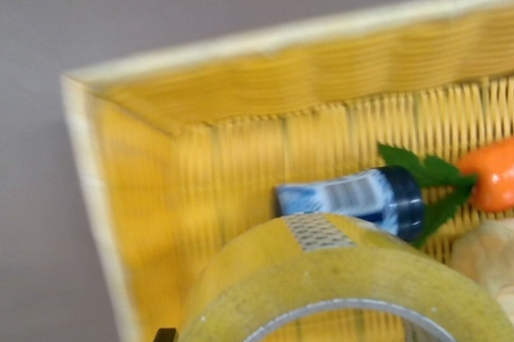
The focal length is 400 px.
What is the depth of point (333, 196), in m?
0.219
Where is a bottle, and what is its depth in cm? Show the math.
Location: (383, 195)
Edges: (305, 183), (423, 208)
Span in the image = sqrt((423 - 305)**2 + (208 - 183)**2) = 121 px
True span ~ 6.6 cm
Depth = focal length * true span / span in the image = 400 * 6.6 / 121 = 21.8 cm
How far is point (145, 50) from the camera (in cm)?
24.8
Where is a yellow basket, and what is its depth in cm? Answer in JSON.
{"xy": [188, 134], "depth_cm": 25.0}
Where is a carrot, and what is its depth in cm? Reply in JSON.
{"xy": [510, 167], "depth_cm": 22.4}
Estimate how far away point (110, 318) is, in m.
0.277
